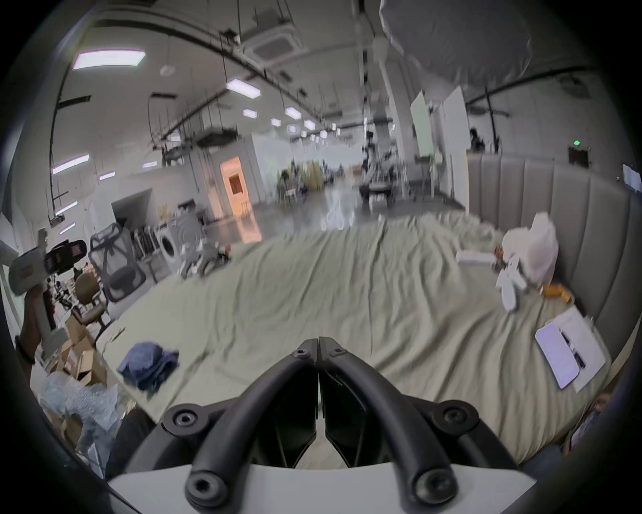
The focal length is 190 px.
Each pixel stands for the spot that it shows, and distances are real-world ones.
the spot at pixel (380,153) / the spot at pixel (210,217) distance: 6.8 m
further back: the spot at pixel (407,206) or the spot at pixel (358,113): the spot at pixel (358,113)
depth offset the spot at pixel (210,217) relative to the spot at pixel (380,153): 3.4 m
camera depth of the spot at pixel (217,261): 1.0 m
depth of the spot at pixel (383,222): 1.0 m
